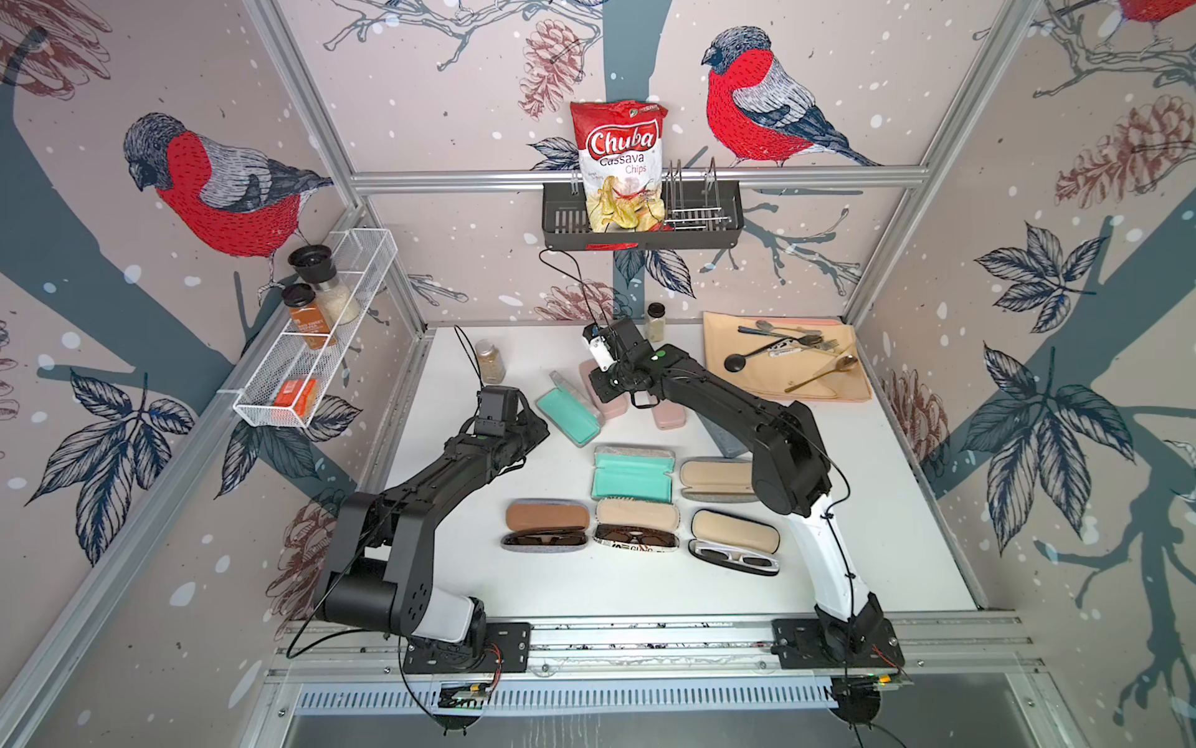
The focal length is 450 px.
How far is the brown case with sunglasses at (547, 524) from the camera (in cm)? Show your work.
Opposite edges: (503, 524), (591, 524)
Real size ≈ 16.9 cm
Apparent size = 591 - 503 = 88 px
Depth = focal length · real size / apparent size = 450 · 16.9 / 88 = 86.4 cm
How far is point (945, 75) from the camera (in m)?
0.82
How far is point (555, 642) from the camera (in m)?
0.77
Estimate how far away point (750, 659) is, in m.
0.74
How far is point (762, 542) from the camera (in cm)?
84.0
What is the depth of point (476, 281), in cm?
117.6
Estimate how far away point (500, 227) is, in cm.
107.7
